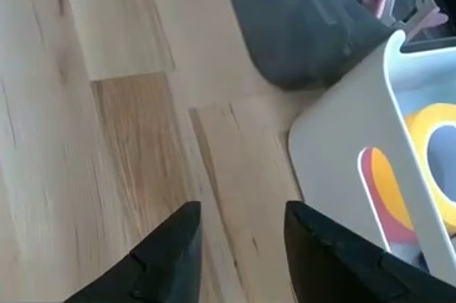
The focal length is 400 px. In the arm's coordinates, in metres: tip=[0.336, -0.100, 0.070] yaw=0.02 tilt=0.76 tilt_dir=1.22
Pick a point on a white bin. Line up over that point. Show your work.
White bin: at (338, 155)
Going straight down, the gripper lands at: (175, 245)
Error right in the picture ≈ 0.064 m
Error up in the picture ≈ 0.038 m
Picture right, in the arm's axes = (cos(yaw), sin(yaw)) = (cos(0.02), sin(0.02)) = (1.000, 0.020)
Picture up, in the arm's axes = (-sin(yaw), cos(yaw)) = (-0.020, 1.000)
Move = error right × picture right + error up × picture up = 0.064 × (1.000, 0.020) + 0.038 × (-0.020, 1.000) = (0.063, 0.039) m
Goal = tip + move = (0.336, -0.100) + (0.063, 0.039) = (0.399, -0.061) m
Length of the move = √(0.063² + 0.039²) = 0.074 m
Lined up before moving (within 0.02 m)? 0.074 ≥ 0.02, so no
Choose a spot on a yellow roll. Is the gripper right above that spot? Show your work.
Yellow roll: at (452, 167)
Going straight down, the gripper lands at: (175, 245)
Error right in the picture ≈ 0.123 m
Error up in the picture ≈ 0.037 m
Picture right, in the arm's axes = (cos(yaw), sin(yaw)) = (cos(0.02), sin(0.02)) = (1.000, 0.020)
Picture up, in the arm's axes = (-sin(yaw), cos(yaw)) = (-0.020, 1.000)
Move = error right × picture right + error up × picture up = 0.123 × (1.000, 0.020) + 0.037 × (-0.020, 1.000) = (0.122, 0.039) m
Goal = tip + move = (0.336, -0.100) + (0.122, 0.039) = (0.458, -0.061) m
Length of the move = √(0.122² + 0.039²) = 0.128 m
Lined up (within 0.02 m)? 0.128 ≥ 0.02, so no
